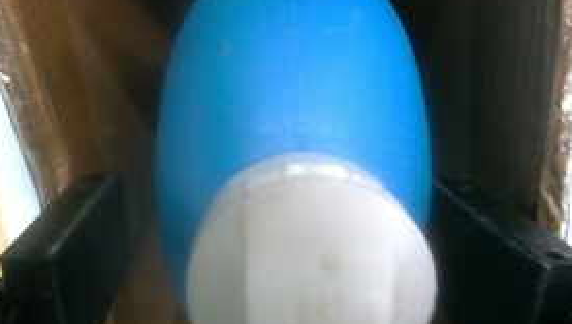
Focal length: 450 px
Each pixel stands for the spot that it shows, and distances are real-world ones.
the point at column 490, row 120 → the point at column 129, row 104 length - 9.5cm
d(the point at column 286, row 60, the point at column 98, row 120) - 5.8cm
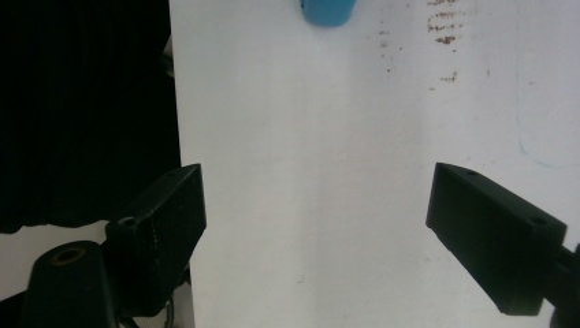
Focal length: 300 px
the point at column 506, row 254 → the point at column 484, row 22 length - 26.3cm
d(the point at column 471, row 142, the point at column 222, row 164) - 22.1cm
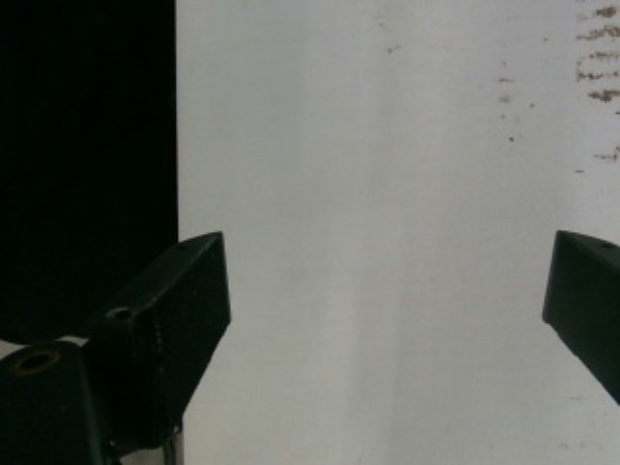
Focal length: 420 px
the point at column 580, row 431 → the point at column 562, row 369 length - 3.7cm
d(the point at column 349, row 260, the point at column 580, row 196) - 13.2cm
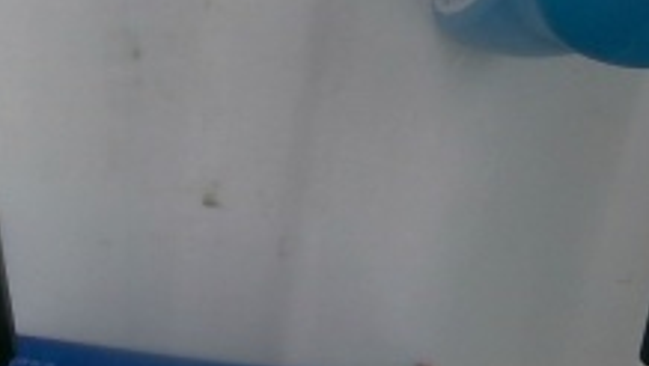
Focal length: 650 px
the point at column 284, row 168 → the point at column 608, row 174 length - 14.5cm
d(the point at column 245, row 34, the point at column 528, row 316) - 18.8cm
